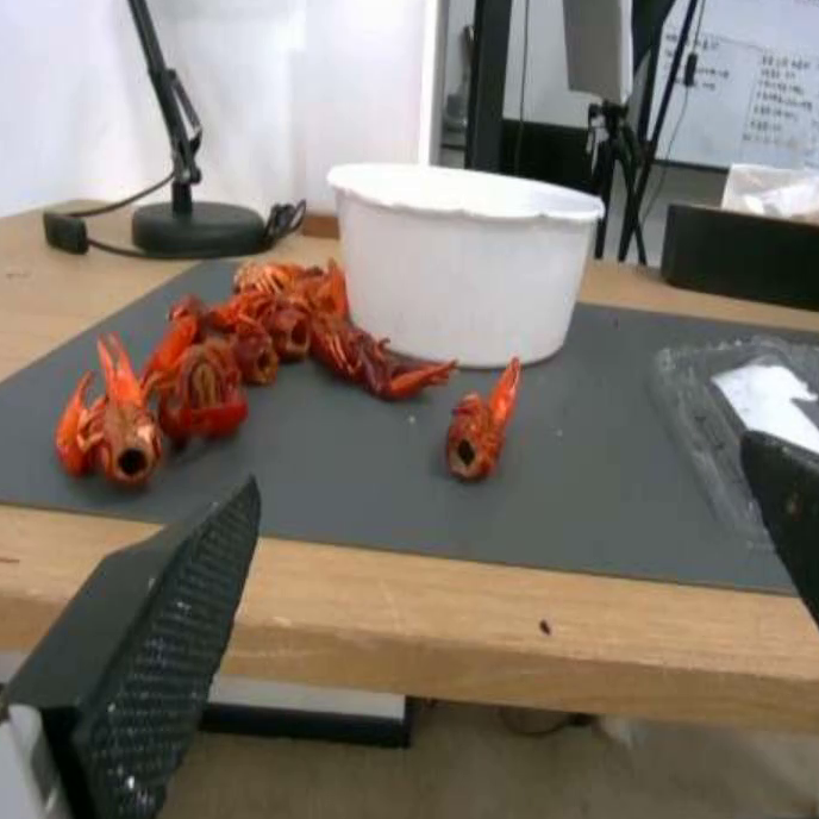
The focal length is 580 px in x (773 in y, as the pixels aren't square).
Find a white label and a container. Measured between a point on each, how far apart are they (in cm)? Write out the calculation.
White label: at (764, 394), depth ~ 36.7 cm
Container: at (467, 260), depth ~ 39.2 cm
Difference in the image plane ~ 20.0 cm
Depth difference = 39.2 - 36.7 = 2.5 cm
Total distance = sqrt(difference in the image plane**2 + depth difference**2) = sqrt(20.0**2 + 2.5**2) = 20.2 cm
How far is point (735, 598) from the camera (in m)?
0.249
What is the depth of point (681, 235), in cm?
70.9
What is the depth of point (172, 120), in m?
0.642
